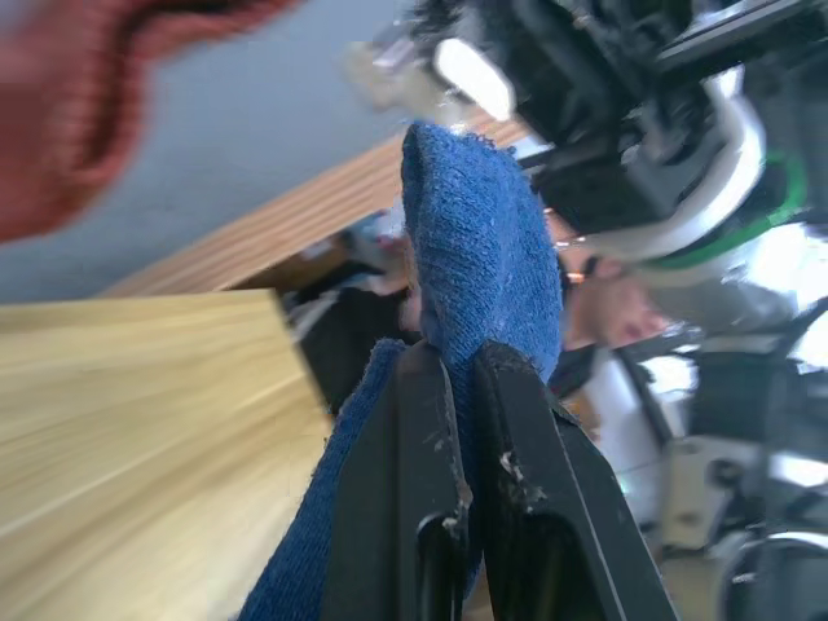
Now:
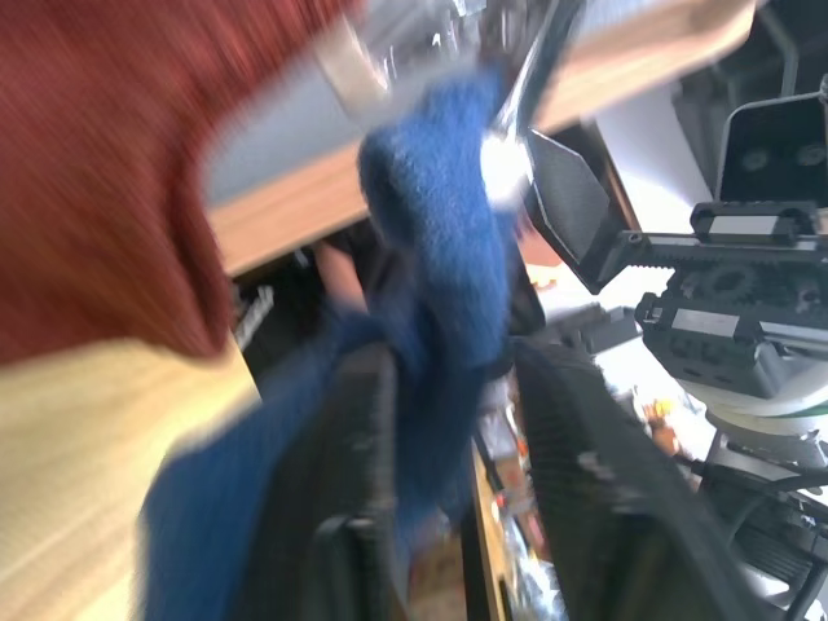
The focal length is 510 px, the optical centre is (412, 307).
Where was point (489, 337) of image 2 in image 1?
moved
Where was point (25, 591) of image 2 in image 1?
[125, 484]
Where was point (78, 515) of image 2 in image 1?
[159, 438]
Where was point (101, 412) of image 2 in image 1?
[175, 363]
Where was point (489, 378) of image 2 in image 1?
on the gripper
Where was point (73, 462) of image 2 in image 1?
[155, 397]
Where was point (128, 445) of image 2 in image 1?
[196, 392]
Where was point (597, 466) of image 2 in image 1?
on the gripper
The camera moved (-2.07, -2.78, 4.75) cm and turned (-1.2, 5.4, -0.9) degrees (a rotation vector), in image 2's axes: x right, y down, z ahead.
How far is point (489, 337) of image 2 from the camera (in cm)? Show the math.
In image 1: it moved, so can't triangulate
Depth by eye ≈ 9.4 cm
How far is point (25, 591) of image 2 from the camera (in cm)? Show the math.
In image 1: (125, 484)
Lens distortion: small
Corrected for the turn = (125, 484) rotated by (1.2, -5.4, 0.9) degrees = (57, 477)
Disparity in y = 477 − 591 = -114 px
Pixels from centre = 477 − 307 = 170 px
Depth = (focal length × move down − pixels from centre × move ahead) ÷ disparity = (510 × (-2.78) − 170 × 4.75) ÷ (-114) = (-1417.8 − 807.5) ÷ (-114) = -2225.3 ÷ (-114) = 19.5 cm
